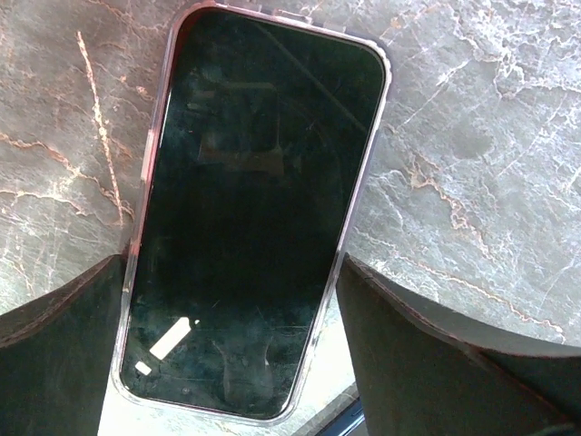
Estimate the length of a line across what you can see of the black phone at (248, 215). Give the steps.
Real size ≈ 7.4 cm
Edges: (143, 193), (344, 235)
Apparent size = √((344 − 143)² + (235 − 193)²) = 205 px
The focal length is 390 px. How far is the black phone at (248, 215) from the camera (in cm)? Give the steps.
Depth = focal length × real size / apparent size = 390 × 7.4 / 205 = 14.1 cm
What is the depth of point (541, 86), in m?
0.14
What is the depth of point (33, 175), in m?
0.14
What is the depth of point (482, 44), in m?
0.13
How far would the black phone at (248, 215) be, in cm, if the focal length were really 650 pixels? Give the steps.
Depth = focal length × real size / apparent size = 650 × 7.4 / 205 = 23.5 cm
